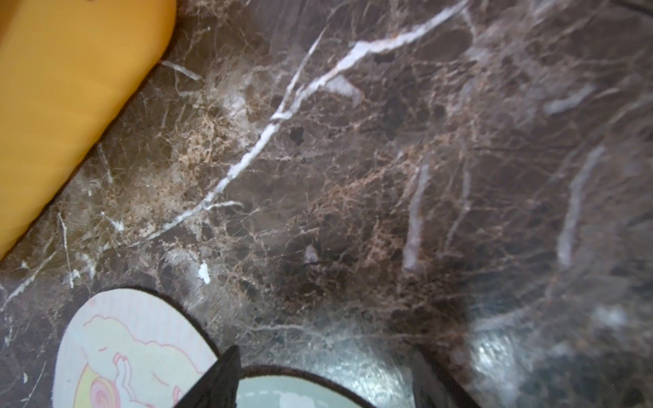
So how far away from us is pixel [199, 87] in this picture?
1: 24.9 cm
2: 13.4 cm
2

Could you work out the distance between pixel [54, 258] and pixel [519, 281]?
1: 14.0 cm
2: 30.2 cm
2

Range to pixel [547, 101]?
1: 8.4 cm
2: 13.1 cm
1

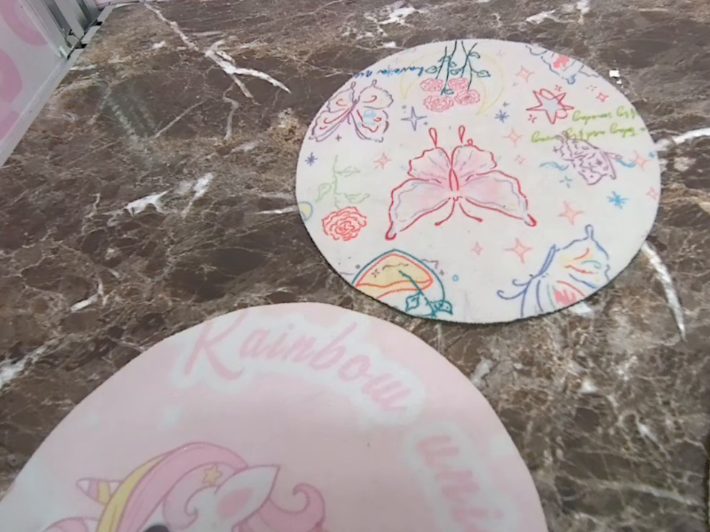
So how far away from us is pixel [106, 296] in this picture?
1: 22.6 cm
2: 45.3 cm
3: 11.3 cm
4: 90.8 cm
1

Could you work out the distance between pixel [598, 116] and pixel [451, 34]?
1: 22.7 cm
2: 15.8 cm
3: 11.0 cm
3

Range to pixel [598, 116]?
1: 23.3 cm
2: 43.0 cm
1

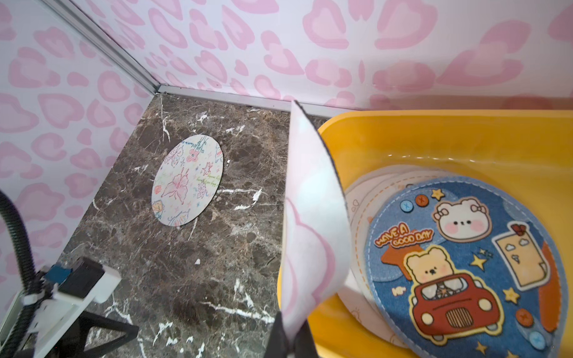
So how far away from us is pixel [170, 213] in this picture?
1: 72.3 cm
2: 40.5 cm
2

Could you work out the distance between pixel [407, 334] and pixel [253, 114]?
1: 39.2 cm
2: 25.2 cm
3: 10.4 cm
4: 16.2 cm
1

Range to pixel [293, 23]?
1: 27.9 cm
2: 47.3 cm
1

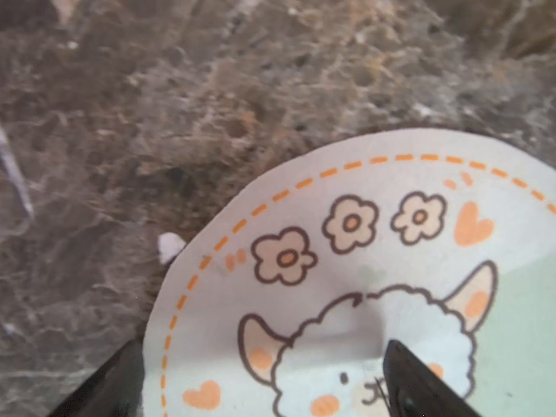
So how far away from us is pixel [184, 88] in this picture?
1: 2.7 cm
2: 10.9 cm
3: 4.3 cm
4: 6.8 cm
4

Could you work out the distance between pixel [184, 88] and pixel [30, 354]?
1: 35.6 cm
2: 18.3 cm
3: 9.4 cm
3

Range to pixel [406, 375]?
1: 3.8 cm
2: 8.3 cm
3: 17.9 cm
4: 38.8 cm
2

